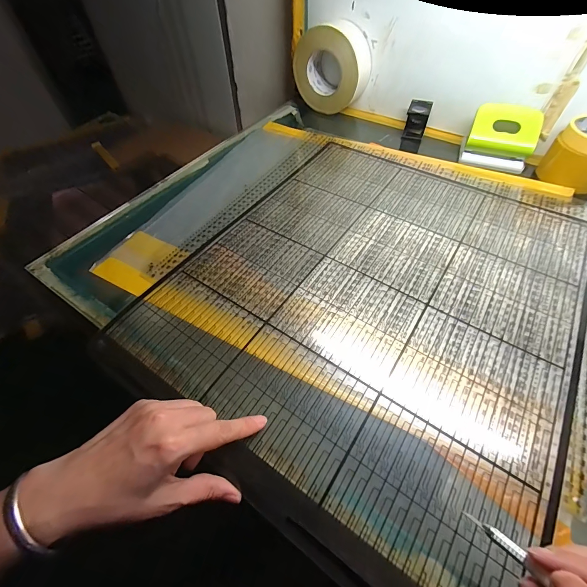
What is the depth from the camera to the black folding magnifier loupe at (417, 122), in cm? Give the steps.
Edge pixels: (422, 100), (410, 139)
Actual size across the line of sight ≈ 7.9 cm
Size in the image = √((422 − 410)² + (139 − 100)²) = 41 px
Focal length ≈ 300 px
Distance = focal length × actual size ÷ size in the image = 300 × 7.9 ÷ 41 = 57.8 cm
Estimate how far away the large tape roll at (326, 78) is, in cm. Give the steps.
Edge pixels: (332, 22), (332, 114)
Actual size across the line of sight ≈ 18.6 cm
Size in the image = 114 − 22 = 92 px
Distance = focal length × actual size ÷ size in the image = 300 × 18.6 ÷ 92 = 60.7 cm
